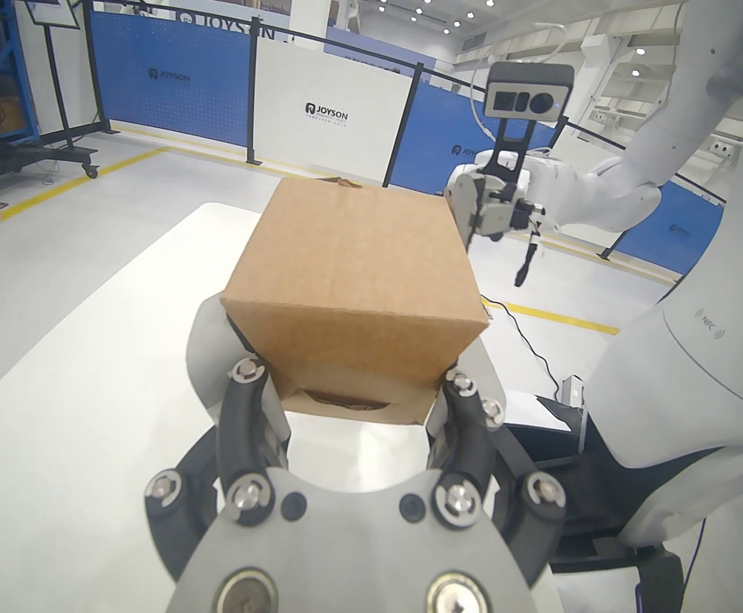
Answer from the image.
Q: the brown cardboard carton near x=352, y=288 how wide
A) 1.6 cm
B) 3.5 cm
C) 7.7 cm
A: C)
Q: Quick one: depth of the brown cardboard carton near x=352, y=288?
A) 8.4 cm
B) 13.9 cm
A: A)
